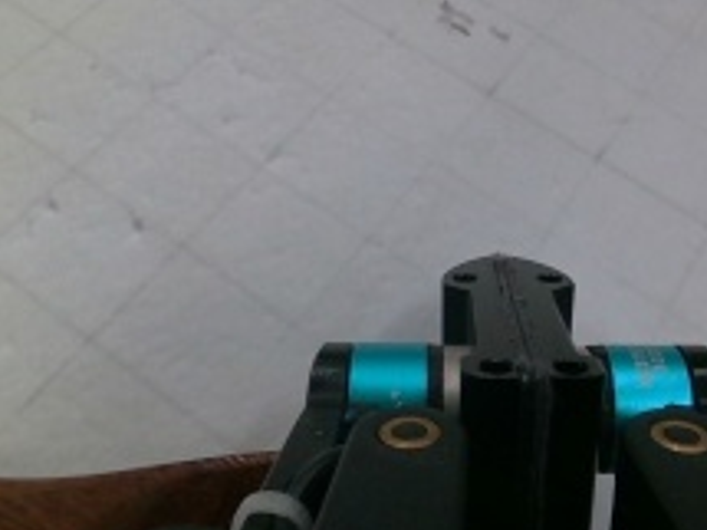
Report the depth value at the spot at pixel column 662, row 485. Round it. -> 6 centimeters
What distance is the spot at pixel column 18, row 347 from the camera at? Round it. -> 11 centimeters
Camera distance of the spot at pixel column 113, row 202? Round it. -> 12 centimeters
